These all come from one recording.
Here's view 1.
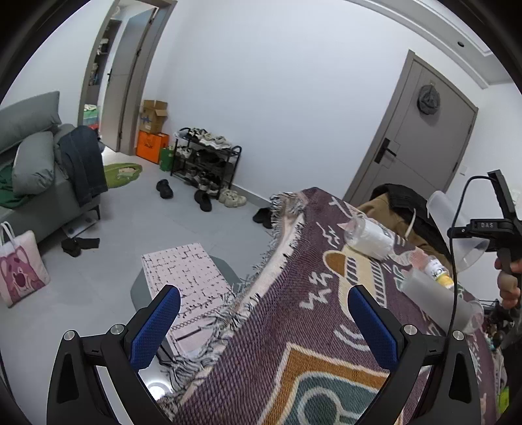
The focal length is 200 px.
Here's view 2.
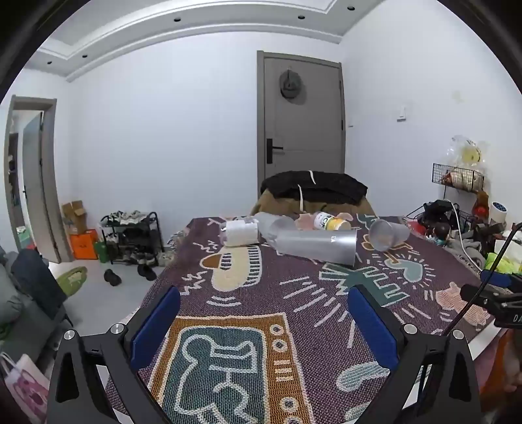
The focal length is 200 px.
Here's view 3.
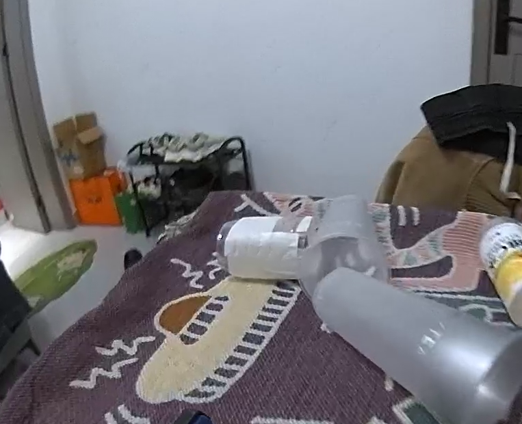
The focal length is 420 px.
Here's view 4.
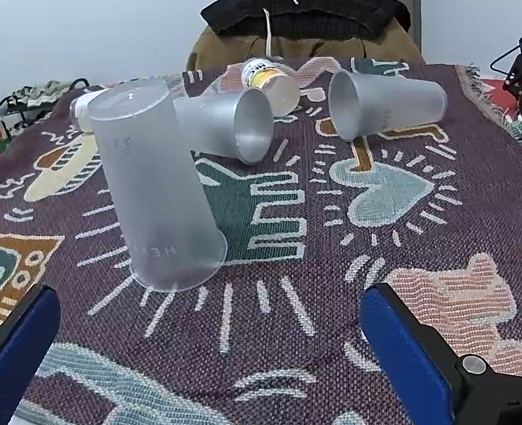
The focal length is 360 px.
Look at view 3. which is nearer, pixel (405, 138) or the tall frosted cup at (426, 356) tall frosted cup at (426, 356)
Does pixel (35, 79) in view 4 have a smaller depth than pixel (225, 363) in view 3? No.
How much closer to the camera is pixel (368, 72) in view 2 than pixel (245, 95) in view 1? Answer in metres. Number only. 0.41
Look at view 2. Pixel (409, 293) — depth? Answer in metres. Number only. 0.31
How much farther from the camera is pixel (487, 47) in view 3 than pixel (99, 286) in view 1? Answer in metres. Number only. 0.62
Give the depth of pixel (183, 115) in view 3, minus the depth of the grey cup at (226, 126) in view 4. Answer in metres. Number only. 1.84
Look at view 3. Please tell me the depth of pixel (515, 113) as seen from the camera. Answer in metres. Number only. 0.62
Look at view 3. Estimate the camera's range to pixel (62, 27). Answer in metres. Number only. 2.34
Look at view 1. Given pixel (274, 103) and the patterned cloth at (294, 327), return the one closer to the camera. patterned cloth at (294, 327)
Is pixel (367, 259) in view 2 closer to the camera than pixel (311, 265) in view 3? No.
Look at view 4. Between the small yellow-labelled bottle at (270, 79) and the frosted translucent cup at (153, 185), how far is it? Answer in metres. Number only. 0.30
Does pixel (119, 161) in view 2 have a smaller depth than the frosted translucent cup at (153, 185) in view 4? No.
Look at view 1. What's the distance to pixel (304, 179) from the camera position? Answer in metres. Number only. 1.76
